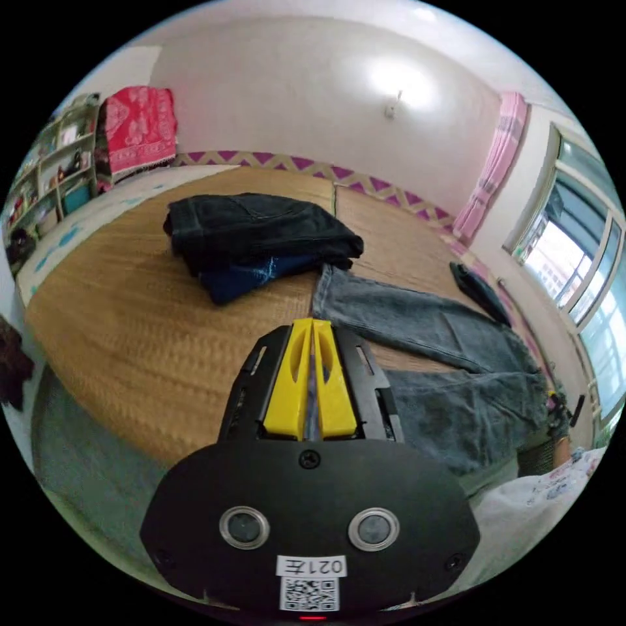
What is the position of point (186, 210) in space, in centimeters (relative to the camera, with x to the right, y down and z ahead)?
(-24.3, -20.1, 25.8)

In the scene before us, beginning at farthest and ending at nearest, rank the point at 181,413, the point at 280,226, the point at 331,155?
the point at 331,155 > the point at 280,226 > the point at 181,413

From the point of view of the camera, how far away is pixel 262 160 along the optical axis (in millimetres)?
1347

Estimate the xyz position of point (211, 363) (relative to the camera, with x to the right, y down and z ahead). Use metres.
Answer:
(-0.128, 0.055, 0.199)

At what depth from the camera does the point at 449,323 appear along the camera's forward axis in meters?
0.41

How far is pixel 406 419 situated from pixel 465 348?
0.28 metres

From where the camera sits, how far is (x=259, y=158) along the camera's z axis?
133.0cm

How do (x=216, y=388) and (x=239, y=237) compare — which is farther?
(x=239, y=237)

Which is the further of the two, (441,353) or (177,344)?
(441,353)

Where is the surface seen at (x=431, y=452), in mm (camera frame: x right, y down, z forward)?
(172, 200, 200)

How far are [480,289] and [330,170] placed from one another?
1.67 meters

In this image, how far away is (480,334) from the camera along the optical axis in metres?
0.43

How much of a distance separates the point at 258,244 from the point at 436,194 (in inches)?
88.14

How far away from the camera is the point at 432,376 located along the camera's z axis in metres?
0.28

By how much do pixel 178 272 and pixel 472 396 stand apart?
59.6cm

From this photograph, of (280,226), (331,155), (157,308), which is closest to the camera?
(157,308)

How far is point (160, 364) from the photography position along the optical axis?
0.17 meters

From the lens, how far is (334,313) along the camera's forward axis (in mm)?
303

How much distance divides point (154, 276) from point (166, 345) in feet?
0.54

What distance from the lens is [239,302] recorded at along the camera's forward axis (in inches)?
10.72

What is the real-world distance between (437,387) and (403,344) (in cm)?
9.7

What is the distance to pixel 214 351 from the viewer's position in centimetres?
21.1

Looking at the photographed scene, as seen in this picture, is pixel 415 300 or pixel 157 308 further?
pixel 415 300
